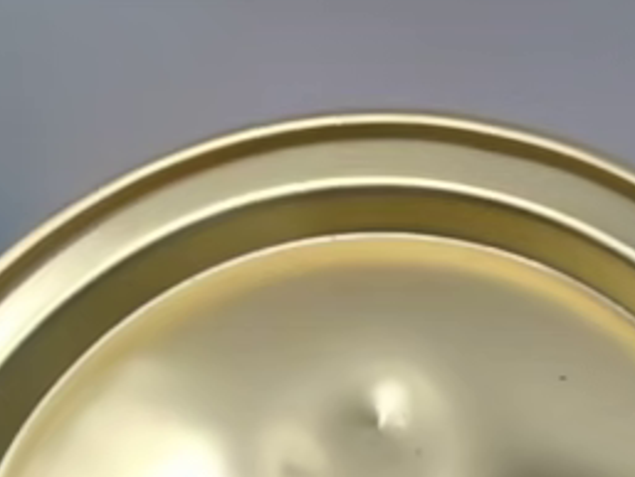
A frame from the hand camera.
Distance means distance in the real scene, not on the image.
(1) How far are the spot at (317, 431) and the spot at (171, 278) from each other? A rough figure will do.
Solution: About 3 cm
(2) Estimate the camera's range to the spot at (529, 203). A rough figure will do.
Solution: About 14 cm
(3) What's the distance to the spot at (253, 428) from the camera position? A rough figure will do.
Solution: About 15 cm
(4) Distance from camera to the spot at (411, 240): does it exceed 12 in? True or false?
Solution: False
